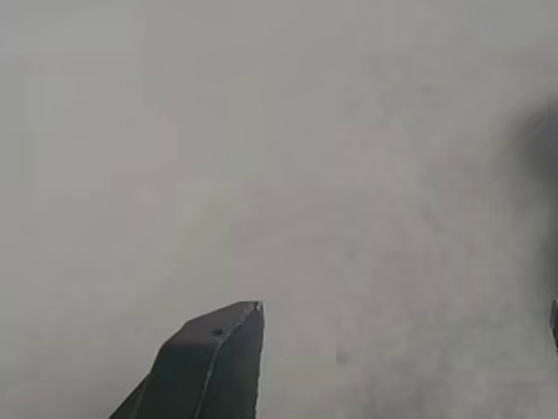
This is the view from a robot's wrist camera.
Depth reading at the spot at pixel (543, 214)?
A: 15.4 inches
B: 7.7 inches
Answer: B
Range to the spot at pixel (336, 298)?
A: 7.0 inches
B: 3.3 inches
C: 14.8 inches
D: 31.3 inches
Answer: A
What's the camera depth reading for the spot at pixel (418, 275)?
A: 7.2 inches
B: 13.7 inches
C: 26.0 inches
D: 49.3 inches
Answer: A
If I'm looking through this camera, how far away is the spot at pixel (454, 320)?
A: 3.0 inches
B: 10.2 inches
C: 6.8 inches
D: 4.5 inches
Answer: C
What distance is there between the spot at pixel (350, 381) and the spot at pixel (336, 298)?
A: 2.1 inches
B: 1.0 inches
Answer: B
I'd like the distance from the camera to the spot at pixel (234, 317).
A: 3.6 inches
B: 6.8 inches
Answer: A
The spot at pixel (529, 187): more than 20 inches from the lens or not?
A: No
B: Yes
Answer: A
